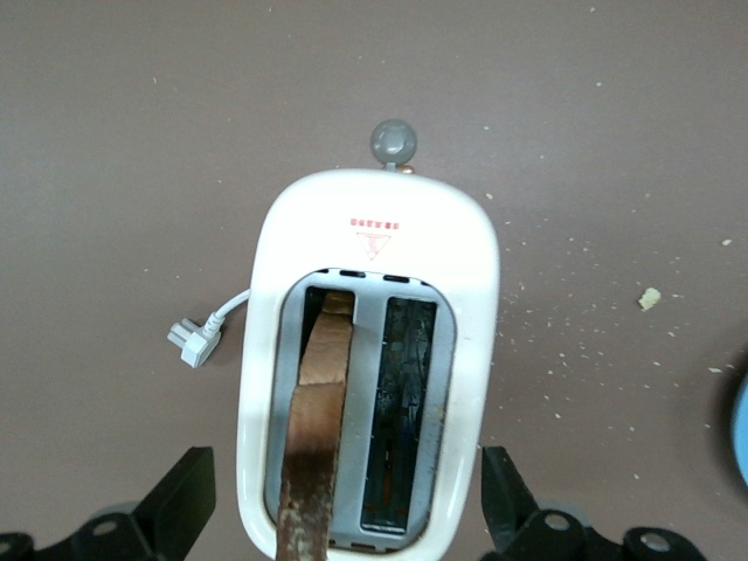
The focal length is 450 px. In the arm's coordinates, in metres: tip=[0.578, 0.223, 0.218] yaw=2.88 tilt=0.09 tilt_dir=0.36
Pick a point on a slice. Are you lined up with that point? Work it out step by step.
Slice: at (319, 434)
Spot straight below the gripper: (368, 385)
Gap right in the image: about -0.011 m
Gap up in the image: about 0.009 m (as if seen from straight overhead; perspective puts the point's pixel below the landing spot)
Image right, in the arm's axes = (cos(yaw), sin(yaw)) = (cos(2.88), sin(2.88)) = (-0.966, 0.259)
Image up, in the arm's axes = (-sin(yaw), cos(yaw)) = (-0.259, -0.966)
Move = gap right * image right + gap up * image up = -0.011 * (-0.966, 0.259) + 0.009 * (-0.259, -0.966) = (0.008, -0.012) m
Target = tip + move = (0.578, 0.223) + (0.008, -0.012) = (0.586, 0.211) m
Distance to move = sqrt(0.008^2 + (-0.012)^2) = 0.014 m
Lined up (within 0.02 m)? 0.014 < 0.02, so yes
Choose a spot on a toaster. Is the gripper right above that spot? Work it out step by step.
Toaster: at (371, 246)
Spot straight below the gripper: (368, 385)
Gap right in the image: about 0.003 m
Gap up in the image: about 0.072 m
Image right, in the arm's axes = (cos(yaw), sin(yaw)) = (cos(2.88), sin(2.88)) = (-0.966, 0.259)
Image up, in the arm's axes = (-sin(yaw), cos(yaw)) = (-0.259, -0.966)
Move = gap right * image right + gap up * image up = 0.003 * (-0.966, 0.259) + 0.072 * (-0.259, -0.966) = (-0.022, -0.069) m
Target = tip + move = (0.578, 0.223) + (-0.022, -0.069) = (0.556, 0.154) m
Distance to move = sqrt((-0.022)^2 + (-0.069)^2) = 0.072 m
Lined up (within 0.02 m)? 0.072 >= 0.02, so no
